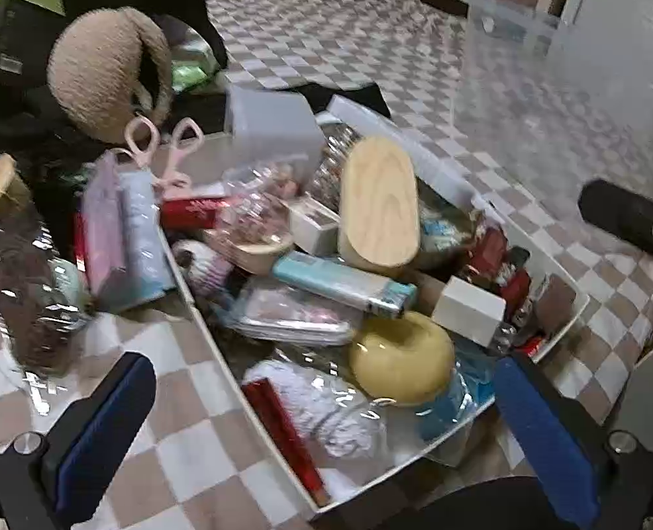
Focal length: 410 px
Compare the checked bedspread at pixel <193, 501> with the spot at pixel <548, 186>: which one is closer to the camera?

Going with the checked bedspread at pixel <193, 501>.

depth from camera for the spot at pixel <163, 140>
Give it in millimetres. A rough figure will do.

Looks like 413 mm.

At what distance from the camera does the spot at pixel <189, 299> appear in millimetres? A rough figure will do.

Around 229 mm.

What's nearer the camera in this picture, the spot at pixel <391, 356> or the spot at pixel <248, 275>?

The spot at pixel <391, 356> is closer to the camera.

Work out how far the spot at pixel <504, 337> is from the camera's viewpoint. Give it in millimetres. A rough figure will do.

Estimated at 232 mm.

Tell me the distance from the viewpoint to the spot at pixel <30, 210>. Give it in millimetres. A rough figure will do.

Maybe 246 mm.

